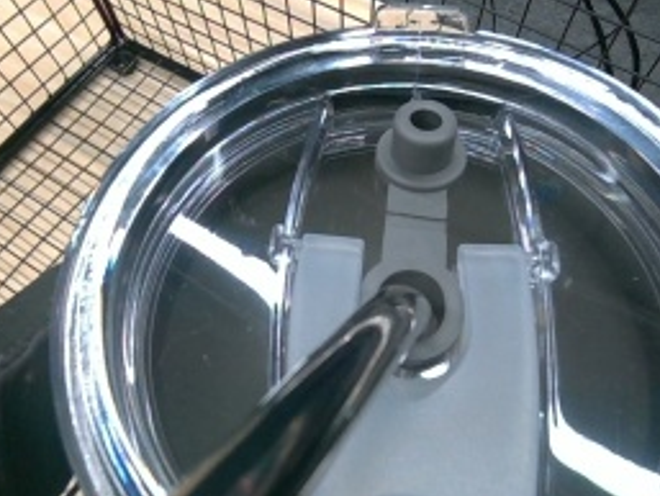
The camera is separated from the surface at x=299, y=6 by 33cm.
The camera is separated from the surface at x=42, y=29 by 33cm.
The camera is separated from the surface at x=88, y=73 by 30cm.
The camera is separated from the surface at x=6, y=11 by 33cm.
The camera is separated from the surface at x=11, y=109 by 30cm.
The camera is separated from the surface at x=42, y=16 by 33cm.
